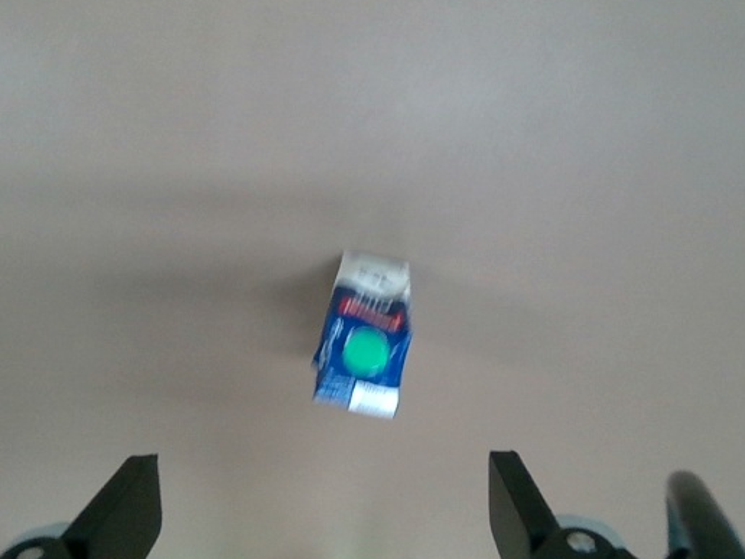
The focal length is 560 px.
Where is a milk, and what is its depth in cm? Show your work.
Position in the image: (364, 337)
Edge pixels: (324, 325), (409, 342)
Span in pixels = √((409 − 324)² + (342 − 325)²) = 87 px
Physical span ≈ 7.2 cm
Depth = focal length × physical span ÷ span in pixels = 560 × 7.2 ÷ 87 = 46.3 cm
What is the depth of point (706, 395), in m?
0.668
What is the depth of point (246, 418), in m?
0.680
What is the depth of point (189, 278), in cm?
64.1
